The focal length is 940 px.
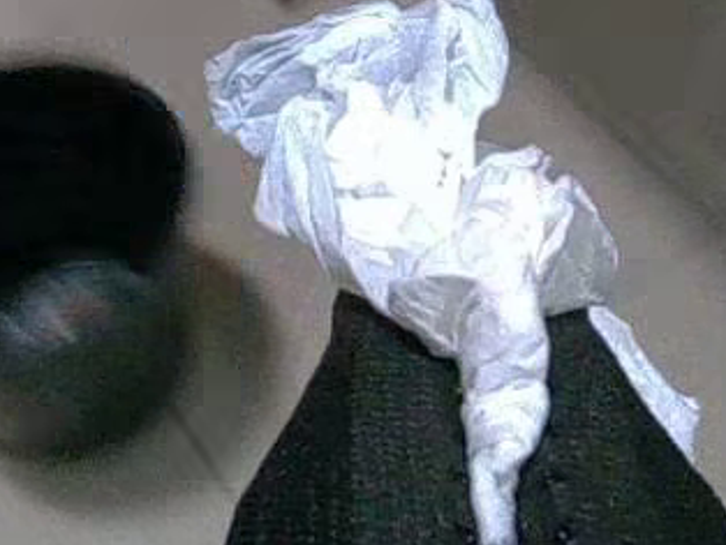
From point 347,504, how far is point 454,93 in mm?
50

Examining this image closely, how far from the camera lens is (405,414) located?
6.5 centimetres

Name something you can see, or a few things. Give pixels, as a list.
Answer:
- black bin (8, 248)

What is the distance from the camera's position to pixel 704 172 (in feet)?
3.120

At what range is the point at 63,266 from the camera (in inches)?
33.01

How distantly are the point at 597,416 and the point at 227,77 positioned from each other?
68mm

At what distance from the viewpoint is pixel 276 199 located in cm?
9.3

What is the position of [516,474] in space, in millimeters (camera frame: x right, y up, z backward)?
(11, -14, -66)

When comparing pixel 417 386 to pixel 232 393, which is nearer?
pixel 417 386

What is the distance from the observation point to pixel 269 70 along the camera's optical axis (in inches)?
4.36

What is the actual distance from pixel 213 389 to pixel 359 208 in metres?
0.762

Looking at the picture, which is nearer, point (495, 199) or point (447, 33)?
point (495, 199)

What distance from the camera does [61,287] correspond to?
0.835m

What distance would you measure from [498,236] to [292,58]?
1.71 inches

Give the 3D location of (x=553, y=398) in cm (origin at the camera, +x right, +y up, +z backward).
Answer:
(1.4, -0.9, -6.8)

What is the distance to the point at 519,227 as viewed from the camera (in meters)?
0.079

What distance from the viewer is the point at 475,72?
3.91 inches

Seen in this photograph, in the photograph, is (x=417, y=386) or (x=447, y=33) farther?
(x=447, y=33)
